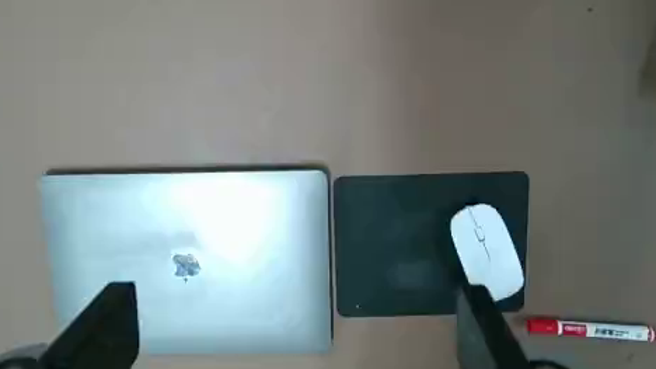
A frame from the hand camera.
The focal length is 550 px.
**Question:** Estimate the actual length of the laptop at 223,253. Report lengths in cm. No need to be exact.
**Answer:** Looks like 30 cm.

